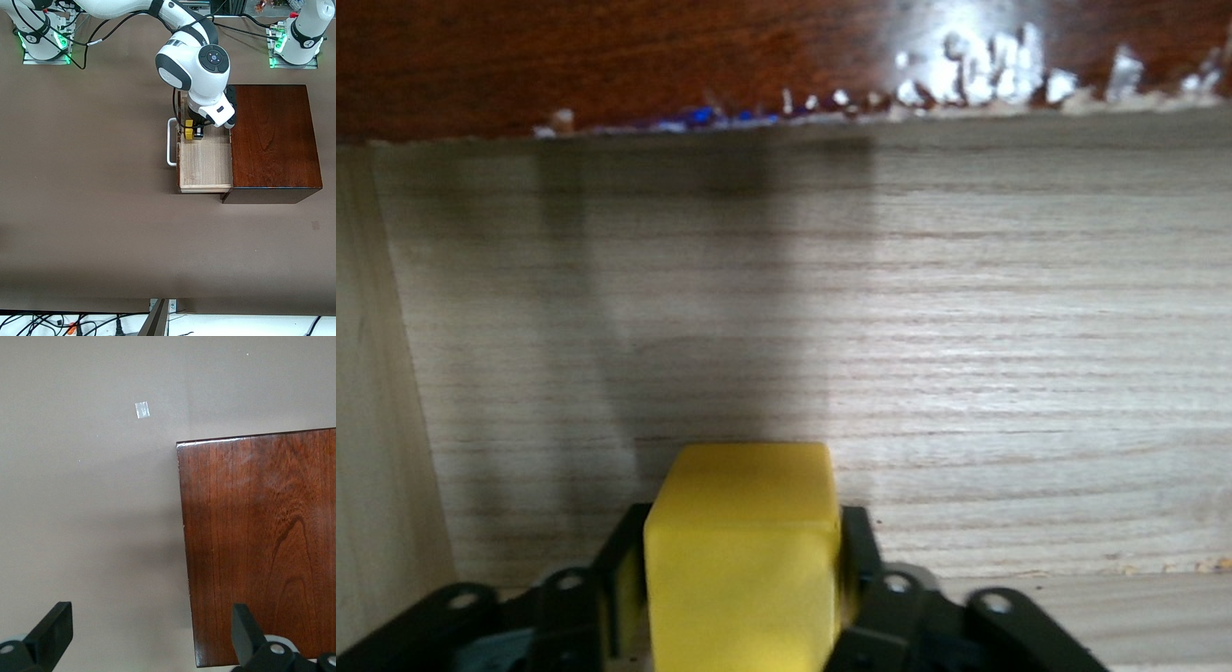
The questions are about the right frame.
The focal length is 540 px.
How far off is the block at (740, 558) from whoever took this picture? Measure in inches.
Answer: Approx. 5.2 in
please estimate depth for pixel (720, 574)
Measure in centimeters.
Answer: Approx. 13.2 cm
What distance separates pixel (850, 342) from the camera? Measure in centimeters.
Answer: Approx. 16.9 cm
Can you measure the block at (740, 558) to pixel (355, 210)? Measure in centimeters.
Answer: Approx. 14.4 cm
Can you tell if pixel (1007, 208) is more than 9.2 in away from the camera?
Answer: Nope
